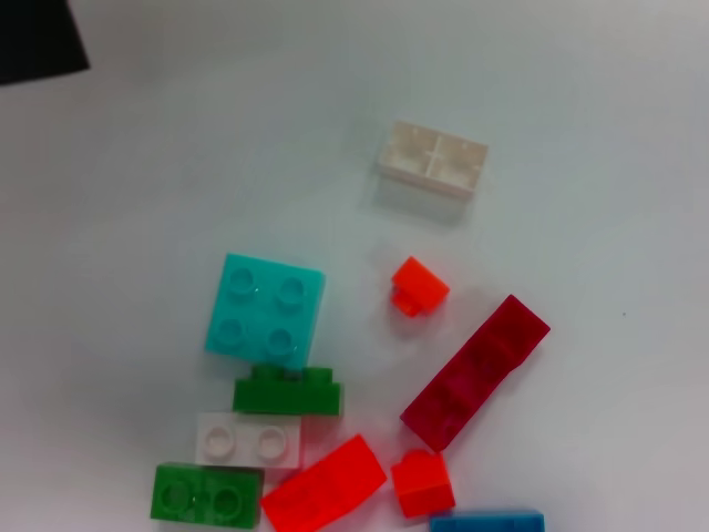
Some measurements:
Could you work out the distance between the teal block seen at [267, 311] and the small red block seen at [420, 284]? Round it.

2 in

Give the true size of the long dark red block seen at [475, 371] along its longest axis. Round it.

2 in

